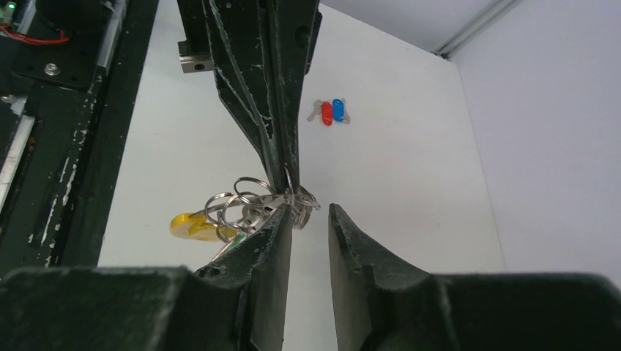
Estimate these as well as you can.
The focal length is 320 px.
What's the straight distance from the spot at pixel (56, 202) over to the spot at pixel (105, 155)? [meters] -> It's about 0.072m.
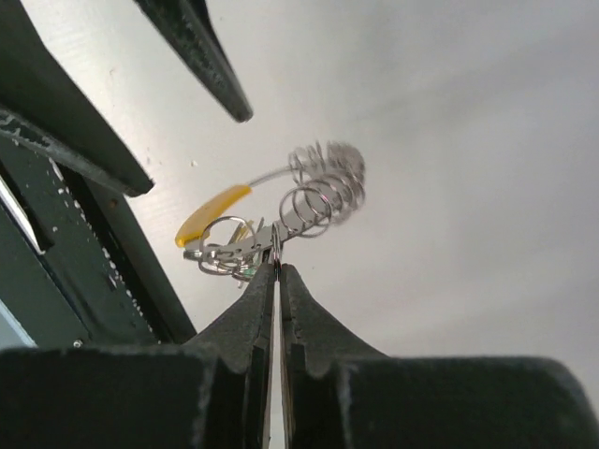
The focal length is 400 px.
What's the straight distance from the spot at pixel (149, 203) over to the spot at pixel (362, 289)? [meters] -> It's about 0.228m.
